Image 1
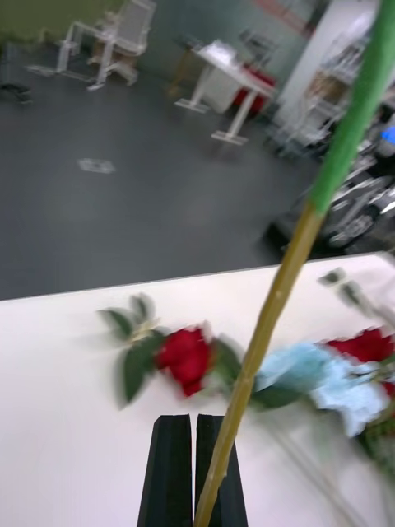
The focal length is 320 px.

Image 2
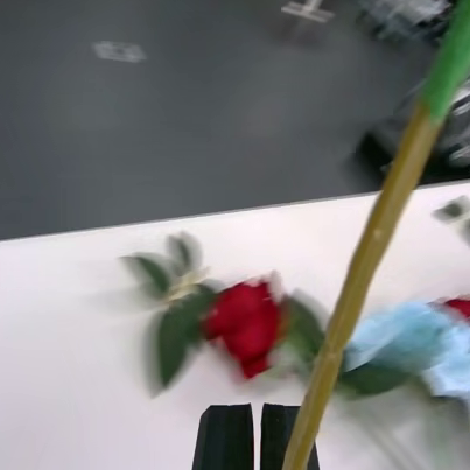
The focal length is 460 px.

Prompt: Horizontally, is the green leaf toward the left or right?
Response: right

